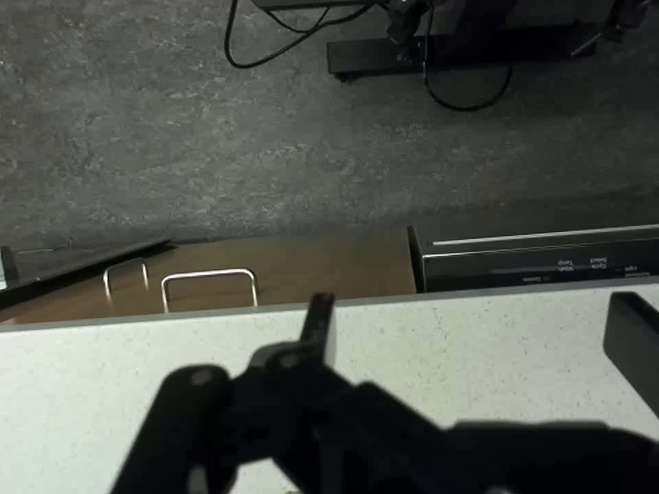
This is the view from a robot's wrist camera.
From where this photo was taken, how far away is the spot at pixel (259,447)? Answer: 11.8 centimetres
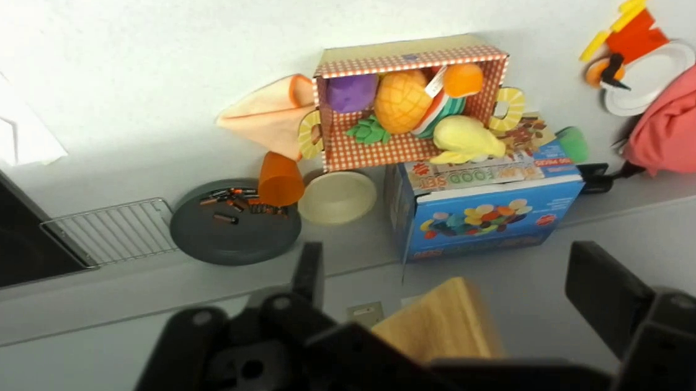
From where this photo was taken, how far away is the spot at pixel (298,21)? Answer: 64.0 centimetres
